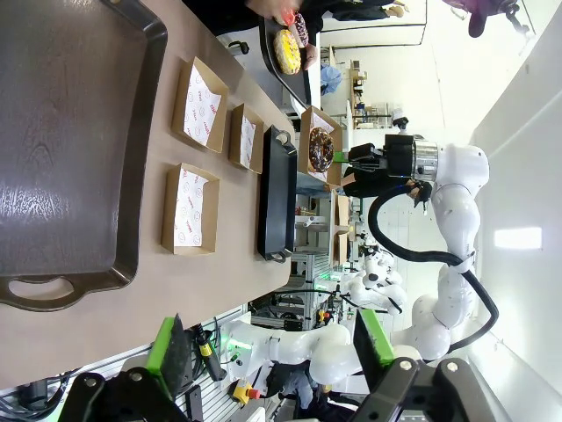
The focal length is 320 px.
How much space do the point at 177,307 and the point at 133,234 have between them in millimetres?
186

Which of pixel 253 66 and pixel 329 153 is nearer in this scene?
pixel 329 153

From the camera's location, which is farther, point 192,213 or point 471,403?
point 192,213

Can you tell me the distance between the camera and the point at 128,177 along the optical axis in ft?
1.278

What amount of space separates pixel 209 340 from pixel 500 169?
3.159m

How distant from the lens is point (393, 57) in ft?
16.005

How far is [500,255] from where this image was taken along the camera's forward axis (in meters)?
2.601

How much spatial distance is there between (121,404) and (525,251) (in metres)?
2.937

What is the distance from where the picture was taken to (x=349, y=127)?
3699 millimetres

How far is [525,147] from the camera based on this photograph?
2097 millimetres

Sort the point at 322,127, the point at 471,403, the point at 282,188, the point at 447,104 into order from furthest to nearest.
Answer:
the point at 447,104
the point at 282,188
the point at 322,127
the point at 471,403

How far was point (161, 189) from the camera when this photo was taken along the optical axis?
0.476 m

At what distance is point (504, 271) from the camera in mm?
2484

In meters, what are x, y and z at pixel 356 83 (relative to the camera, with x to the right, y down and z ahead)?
(1.093, -1.901, 4.277)

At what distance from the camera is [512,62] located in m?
2.775

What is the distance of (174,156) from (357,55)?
560.7cm

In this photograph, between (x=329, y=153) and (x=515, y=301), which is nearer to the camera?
(x=329, y=153)

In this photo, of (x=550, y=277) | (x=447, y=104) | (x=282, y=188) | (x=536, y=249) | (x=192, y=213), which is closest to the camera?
(x=192, y=213)

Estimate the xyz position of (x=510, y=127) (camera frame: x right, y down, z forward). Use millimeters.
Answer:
(2151, -822, 2350)

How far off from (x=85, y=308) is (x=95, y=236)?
9.1 centimetres

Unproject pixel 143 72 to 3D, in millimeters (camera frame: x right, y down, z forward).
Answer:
(-199, -206, 401)

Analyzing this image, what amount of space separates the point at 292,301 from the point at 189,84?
233.7 centimetres

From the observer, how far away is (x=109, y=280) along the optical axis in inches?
13.77
